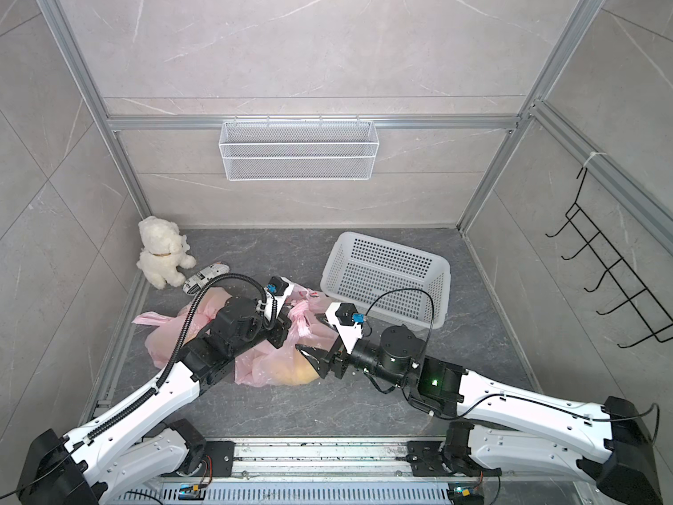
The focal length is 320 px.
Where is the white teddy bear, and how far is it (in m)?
(163, 258), 0.997 m
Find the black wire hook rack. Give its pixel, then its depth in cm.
(662, 327), 59.0 cm
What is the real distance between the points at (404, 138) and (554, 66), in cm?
38.2
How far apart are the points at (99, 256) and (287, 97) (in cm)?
70.3
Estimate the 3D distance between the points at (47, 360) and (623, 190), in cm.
128.3
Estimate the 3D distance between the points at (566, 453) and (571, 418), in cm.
10.4
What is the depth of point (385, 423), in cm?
80.4
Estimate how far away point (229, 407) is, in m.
0.83
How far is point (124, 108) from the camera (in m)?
0.92
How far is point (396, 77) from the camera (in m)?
0.86
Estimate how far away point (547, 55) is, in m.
0.82
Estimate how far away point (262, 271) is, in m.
1.11
